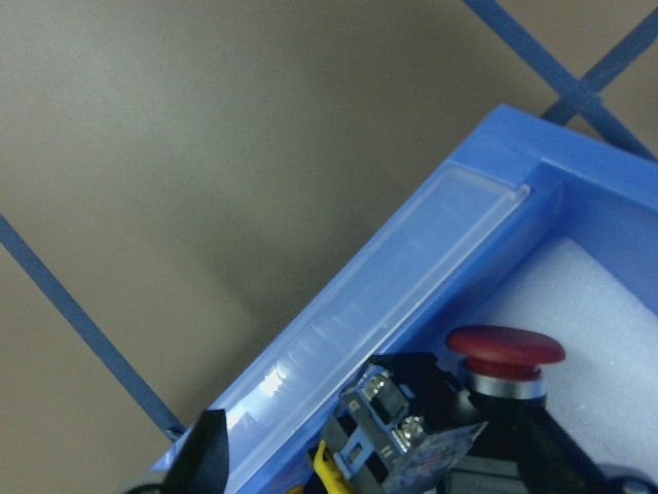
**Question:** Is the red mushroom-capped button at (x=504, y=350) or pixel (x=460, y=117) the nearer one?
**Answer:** Closer: the red mushroom-capped button at (x=504, y=350)

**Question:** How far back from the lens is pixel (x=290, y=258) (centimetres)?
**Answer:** The depth is 22.6 centimetres.

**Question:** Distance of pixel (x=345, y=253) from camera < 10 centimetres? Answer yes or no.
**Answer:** No.

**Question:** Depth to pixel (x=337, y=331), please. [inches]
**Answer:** Close to 6.4 inches.

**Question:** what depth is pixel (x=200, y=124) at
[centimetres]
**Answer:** About 22.8 centimetres.

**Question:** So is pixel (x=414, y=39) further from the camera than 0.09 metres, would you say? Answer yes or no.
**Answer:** Yes.

